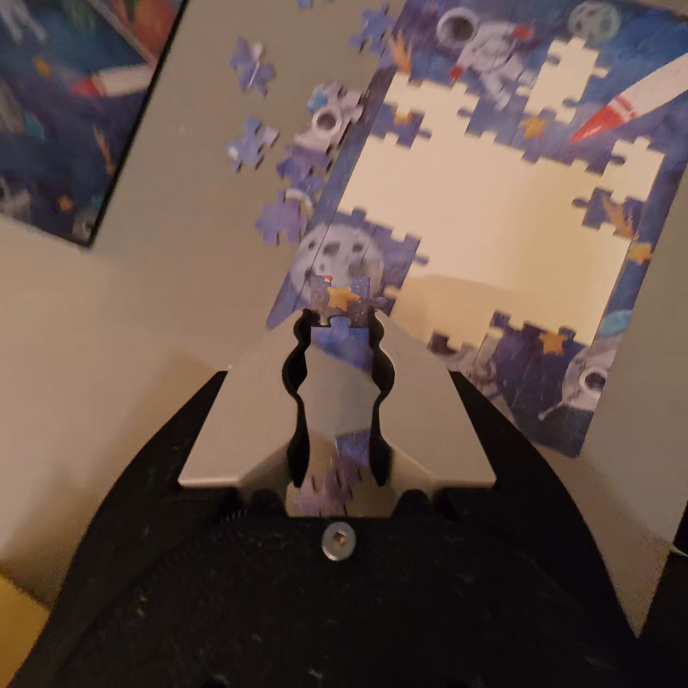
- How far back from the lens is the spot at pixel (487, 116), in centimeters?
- That's 20.1 cm.
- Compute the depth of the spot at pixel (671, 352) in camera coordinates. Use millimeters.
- It's 179 mm away.
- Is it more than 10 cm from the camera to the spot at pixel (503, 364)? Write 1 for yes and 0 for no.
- 1
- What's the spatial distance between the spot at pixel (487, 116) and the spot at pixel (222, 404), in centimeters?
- Around 25.1 cm.
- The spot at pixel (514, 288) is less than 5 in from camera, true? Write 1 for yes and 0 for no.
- 0
